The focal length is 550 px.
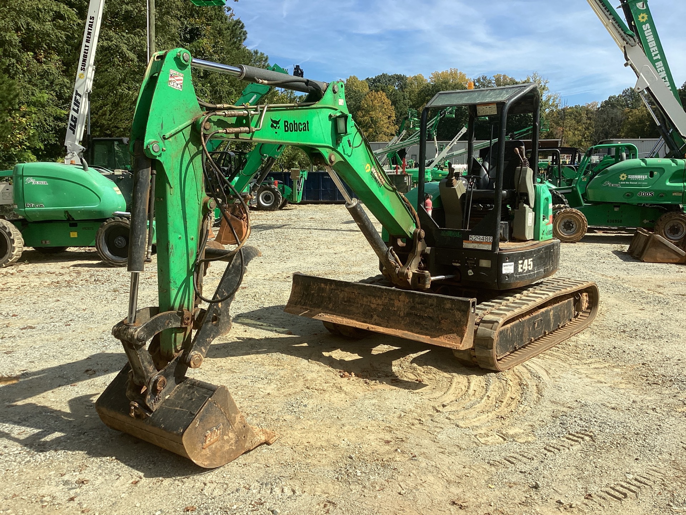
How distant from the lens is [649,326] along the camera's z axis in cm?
734

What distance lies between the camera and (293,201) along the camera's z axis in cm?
2577

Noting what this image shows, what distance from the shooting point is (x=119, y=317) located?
24.4 feet

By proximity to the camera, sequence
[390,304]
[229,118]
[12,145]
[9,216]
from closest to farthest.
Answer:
1. [229,118]
2. [390,304]
3. [9,216]
4. [12,145]

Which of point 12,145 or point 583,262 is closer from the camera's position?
point 583,262

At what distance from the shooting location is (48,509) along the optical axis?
11.0ft

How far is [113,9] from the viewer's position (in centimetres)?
2141

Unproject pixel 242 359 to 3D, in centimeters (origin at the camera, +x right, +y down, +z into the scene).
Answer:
(-108, 109, 596)

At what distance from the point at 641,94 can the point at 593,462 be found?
621 inches

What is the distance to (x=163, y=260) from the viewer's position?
151 inches

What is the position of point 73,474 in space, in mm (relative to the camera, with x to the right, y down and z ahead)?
(-1808, 1451, 3721)

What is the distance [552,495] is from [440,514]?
2.56 ft

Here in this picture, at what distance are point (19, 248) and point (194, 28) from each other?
77.2 feet

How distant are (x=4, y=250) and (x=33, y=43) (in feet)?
35.7

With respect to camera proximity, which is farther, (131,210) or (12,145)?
(12,145)

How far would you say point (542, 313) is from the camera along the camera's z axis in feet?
21.3

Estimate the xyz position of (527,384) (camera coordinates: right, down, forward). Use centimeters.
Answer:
(180, 125, 542)

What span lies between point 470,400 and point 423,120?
3099 mm

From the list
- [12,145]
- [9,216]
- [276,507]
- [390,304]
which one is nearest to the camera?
[276,507]

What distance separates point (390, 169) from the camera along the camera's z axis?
25.0 metres

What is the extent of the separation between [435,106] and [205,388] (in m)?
3.98

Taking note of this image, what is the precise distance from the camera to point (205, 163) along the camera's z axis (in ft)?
13.1

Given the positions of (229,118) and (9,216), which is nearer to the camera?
(229,118)
